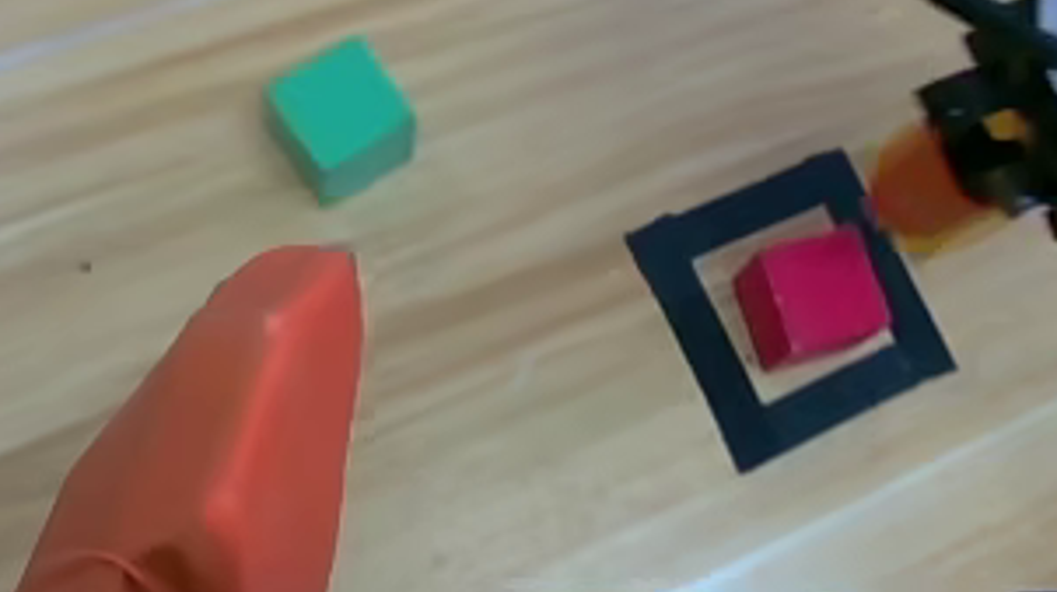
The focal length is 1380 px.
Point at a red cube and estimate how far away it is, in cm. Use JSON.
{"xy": [806, 292], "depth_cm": 51.4}
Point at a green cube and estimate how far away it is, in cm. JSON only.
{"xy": [341, 110], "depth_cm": 49.5}
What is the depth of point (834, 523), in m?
0.519
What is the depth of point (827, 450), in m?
0.529
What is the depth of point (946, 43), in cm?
60.3
